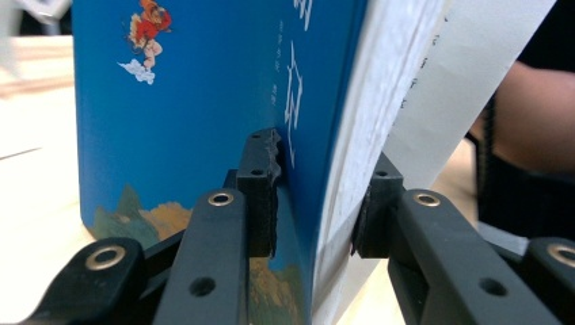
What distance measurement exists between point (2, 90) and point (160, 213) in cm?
26.0

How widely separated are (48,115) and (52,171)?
8.5 centimetres

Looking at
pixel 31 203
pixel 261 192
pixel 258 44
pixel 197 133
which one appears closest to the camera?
pixel 261 192

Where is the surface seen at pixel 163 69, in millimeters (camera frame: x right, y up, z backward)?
(-56, 42, -132)

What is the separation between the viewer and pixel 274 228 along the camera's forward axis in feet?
0.29

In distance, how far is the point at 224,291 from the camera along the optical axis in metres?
0.05

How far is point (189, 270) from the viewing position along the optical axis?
5.4 centimetres

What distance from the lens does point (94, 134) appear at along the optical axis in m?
0.17

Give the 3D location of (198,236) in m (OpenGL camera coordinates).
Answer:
(-0.019, -0.016, -0.063)

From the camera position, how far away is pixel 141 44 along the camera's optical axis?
131 millimetres

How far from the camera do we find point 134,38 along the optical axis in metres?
0.13

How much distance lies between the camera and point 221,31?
0.366ft

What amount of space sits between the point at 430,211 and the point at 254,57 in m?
0.08

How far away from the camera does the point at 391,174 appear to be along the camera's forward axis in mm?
81

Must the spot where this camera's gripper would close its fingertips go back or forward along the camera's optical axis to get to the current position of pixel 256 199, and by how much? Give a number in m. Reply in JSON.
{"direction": "back", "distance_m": 0.032}

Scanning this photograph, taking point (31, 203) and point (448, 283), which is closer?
point (448, 283)

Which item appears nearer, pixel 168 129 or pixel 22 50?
pixel 168 129

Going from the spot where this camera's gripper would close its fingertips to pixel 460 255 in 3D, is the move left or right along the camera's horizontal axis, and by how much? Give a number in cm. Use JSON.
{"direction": "right", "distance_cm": 2.4}

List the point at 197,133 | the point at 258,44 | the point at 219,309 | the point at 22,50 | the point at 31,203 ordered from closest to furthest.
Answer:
the point at 219,309 < the point at 258,44 < the point at 197,133 < the point at 31,203 < the point at 22,50

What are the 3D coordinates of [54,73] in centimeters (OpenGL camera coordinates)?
(-26.7, 10.3, -33.5)

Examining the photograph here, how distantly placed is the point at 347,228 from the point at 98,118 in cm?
15.1

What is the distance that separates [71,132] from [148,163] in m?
0.16

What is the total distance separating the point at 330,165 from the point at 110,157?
14.7cm

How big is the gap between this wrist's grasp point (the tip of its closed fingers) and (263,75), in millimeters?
40

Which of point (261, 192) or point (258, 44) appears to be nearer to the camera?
point (261, 192)

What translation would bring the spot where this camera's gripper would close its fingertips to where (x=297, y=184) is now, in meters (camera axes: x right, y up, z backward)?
(-0.007, -0.005, 0.025)

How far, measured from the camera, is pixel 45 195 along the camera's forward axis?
0.664 ft
